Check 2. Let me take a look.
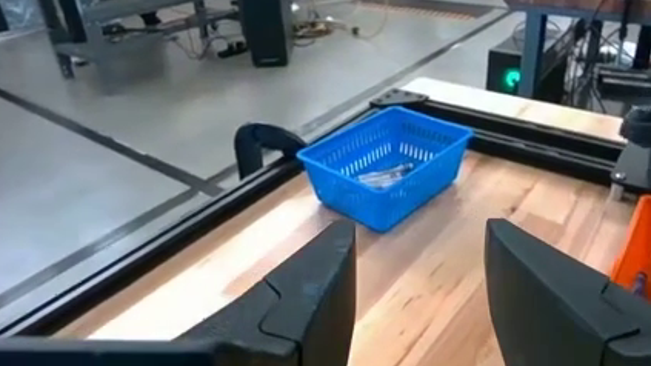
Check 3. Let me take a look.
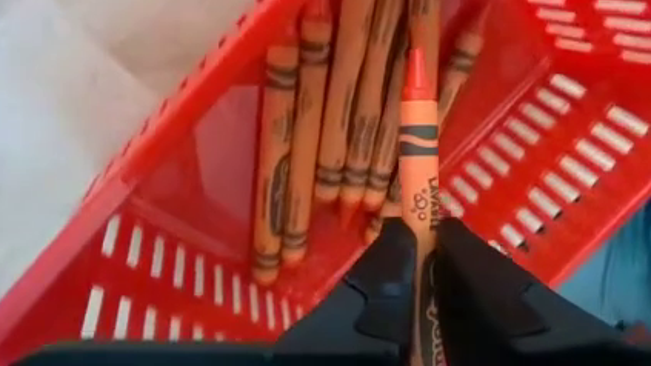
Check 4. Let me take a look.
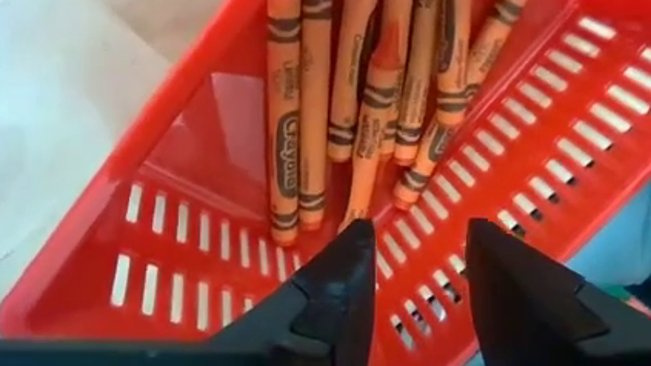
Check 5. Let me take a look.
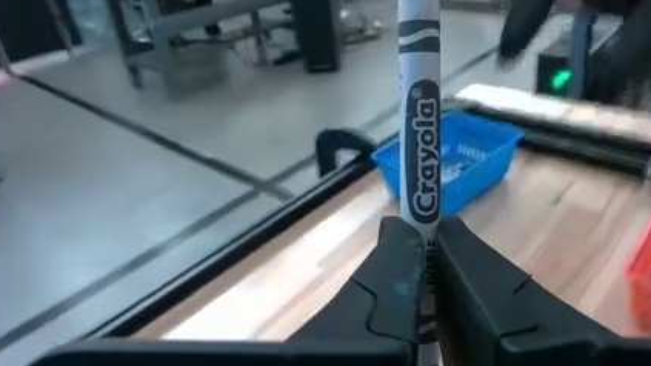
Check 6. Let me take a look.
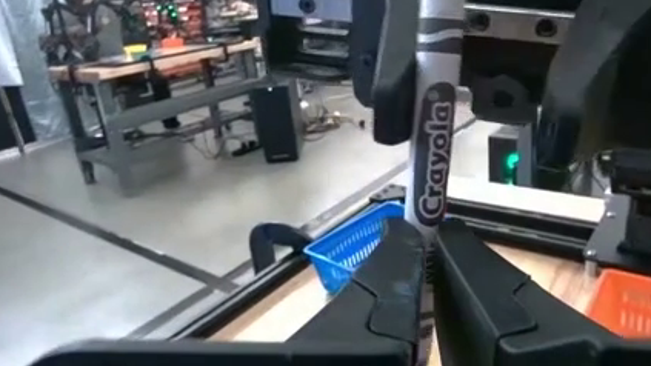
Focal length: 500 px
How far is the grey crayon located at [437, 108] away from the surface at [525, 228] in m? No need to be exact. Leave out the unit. 0.6
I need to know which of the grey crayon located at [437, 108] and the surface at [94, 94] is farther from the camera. surface at [94, 94]
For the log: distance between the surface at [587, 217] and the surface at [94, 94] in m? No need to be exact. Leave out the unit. 3.3
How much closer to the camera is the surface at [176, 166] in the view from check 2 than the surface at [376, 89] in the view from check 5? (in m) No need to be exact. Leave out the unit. 0.8
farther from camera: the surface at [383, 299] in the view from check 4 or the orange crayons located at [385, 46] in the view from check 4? surface at [383, 299] in the view from check 4
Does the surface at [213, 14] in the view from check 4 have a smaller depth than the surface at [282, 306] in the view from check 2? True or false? false
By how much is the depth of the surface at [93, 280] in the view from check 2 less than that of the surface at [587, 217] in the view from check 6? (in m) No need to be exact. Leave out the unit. 0.2
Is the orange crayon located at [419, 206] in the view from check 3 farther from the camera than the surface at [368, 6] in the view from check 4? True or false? false
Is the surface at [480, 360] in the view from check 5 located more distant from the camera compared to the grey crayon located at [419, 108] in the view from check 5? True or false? false
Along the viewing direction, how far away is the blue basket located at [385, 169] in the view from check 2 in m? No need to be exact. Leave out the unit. 0.6
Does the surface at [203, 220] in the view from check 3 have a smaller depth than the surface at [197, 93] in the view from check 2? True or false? true
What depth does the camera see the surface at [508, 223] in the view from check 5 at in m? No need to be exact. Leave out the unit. 0.5
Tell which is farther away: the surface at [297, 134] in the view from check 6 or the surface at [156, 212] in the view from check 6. surface at [297, 134] in the view from check 6
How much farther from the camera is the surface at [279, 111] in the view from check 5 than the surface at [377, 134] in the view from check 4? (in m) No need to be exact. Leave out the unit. 3.0
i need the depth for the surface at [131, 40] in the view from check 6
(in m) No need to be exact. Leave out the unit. 3.7
